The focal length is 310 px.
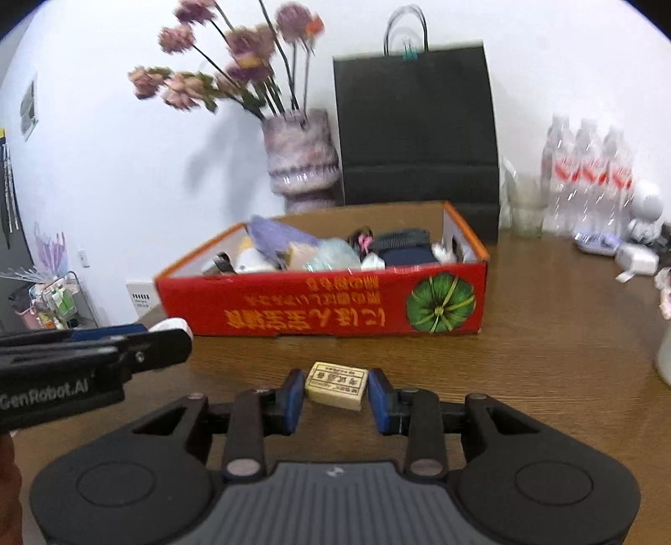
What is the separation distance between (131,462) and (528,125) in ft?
2.082

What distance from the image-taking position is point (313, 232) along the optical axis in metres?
0.462

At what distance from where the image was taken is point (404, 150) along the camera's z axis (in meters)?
0.433

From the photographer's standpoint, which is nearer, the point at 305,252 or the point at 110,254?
the point at 305,252

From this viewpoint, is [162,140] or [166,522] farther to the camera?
[162,140]

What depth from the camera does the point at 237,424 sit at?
72 mm

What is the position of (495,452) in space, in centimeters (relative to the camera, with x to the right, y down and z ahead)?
(3.5, 3.3, 5.7)

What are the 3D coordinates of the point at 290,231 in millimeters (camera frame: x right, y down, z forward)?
(-63, -94, 408)

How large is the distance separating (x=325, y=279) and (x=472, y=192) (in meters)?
0.311

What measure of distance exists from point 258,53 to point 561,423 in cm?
54.2

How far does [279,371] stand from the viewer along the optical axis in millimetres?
250

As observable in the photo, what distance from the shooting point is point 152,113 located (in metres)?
0.652

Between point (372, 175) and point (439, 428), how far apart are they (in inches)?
18.10

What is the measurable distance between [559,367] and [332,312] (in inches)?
7.73

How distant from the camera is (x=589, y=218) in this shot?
415 millimetres

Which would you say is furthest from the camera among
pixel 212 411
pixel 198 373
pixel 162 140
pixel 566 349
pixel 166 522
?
pixel 162 140

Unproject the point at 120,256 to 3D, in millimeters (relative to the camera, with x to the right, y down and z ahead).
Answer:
(-834, -173, 986)

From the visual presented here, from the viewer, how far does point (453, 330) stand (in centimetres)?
25.3

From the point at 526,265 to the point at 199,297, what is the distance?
0.398 metres

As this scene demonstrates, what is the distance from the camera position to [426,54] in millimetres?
346

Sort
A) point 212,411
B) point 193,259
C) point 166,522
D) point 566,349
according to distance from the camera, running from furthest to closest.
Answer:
point 193,259 > point 566,349 > point 212,411 > point 166,522

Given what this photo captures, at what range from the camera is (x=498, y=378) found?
0.205 m

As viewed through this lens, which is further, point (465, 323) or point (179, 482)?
point (465, 323)
